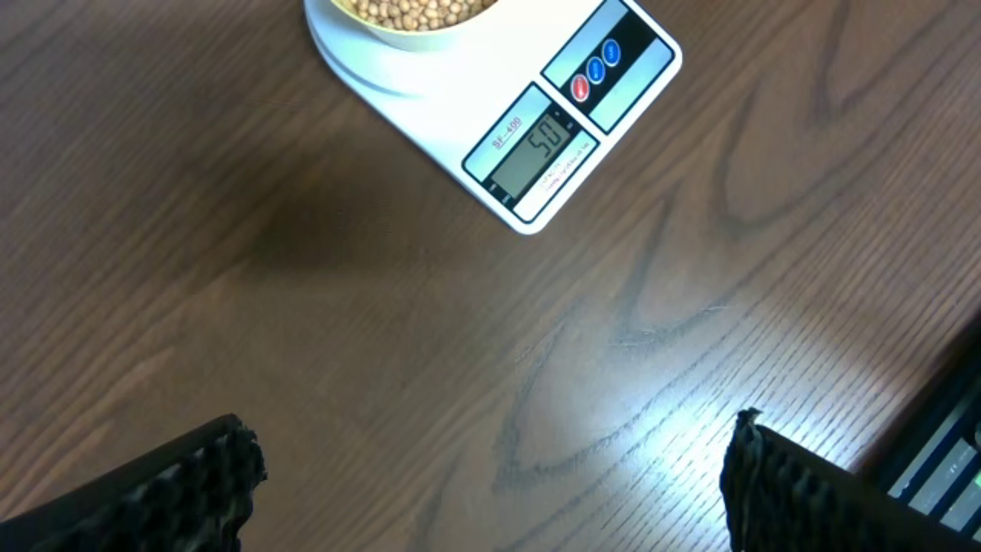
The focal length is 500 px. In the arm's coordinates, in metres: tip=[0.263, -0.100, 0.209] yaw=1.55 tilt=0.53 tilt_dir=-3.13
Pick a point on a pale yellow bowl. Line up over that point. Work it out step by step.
Pale yellow bowl: pixel (417, 40)
Where the gripper would land: (499, 356)
Gap right in the image ≈ -0.041 m
Gap up in the image ≈ 0.163 m
Image right, in the arm's axes = (cos(yaw), sin(yaw)) = (cos(1.55), sin(1.55)) = (0.021, 1.000)
Image up, in the arm's axes = (-sin(yaw), cos(yaw)) = (-1.000, 0.021)
Move = gap right * image right + gap up * image up = -0.041 * (0.021, 1.000) + 0.163 * (-1.000, 0.021) = (-0.164, -0.038) m
Target = tip + move = (0.263, -0.100) + (-0.164, -0.038) = (0.099, -0.138) m
Length of the move = sqrt((-0.164)^2 + (-0.038)^2) = 0.168 m
Lined up before moving (within 0.02 m)? 0.168 >= 0.02, so no
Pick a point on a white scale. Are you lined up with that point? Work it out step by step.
White scale: pixel (518, 101)
Where the gripper would land: (499, 356)
Gap right in the image ≈ 0.011 m
Gap up in the image ≈ 0.152 m
Image right, in the arm's axes = (cos(yaw), sin(yaw)) = (cos(1.55), sin(1.55)) = (0.021, 1.000)
Image up, in the arm's axes = (-sin(yaw), cos(yaw)) = (-1.000, 0.021)
Move = gap right * image right + gap up * image up = 0.011 * (0.021, 1.000) + 0.152 * (-1.000, 0.021) = (-0.152, 0.014) m
Target = tip + move = (0.263, -0.100) + (-0.152, 0.014) = (0.111, -0.086) m
Length of the move = sqrt((-0.152)^2 + 0.014^2) = 0.153 m
Lined up (within 0.02 m)? 0.153 >= 0.02, so no
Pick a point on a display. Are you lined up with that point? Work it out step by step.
Display: pixel (546, 138)
Where the gripper would land: (499, 356)
Gap right in the image ≈ 0.027 m
Gap up in the image ≈ 0.132 m
Image right, in the arm's axes = (cos(yaw), sin(yaw)) = (cos(1.55), sin(1.55)) = (0.021, 1.000)
Image up, in the arm's axes = (-sin(yaw), cos(yaw)) = (-1.000, 0.021)
Move = gap right * image right + gap up * image up = 0.027 * (0.021, 1.000) + 0.132 * (-1.000, 0.021) = (-0.131, 0.030) m
Target = tip + move = (0.263, -0.100) + (-0.131, 0.030) = (0.132, -0.070) m
Length of the move = sqrt((-0.131)^2 + 0.030^2) = 0.134 m
Lined up (within 0.02 m)? 0.134 >= 0.02, so no
